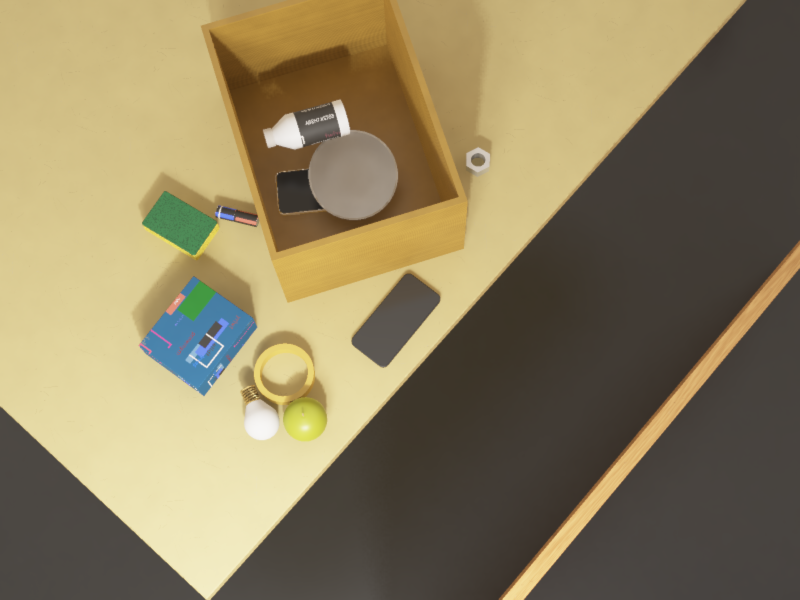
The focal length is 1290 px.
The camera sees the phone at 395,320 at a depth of two hundred six centimetres.
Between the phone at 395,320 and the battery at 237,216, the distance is thirty-one centimetres.
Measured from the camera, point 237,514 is one hundred ninety-nine centimetres away.
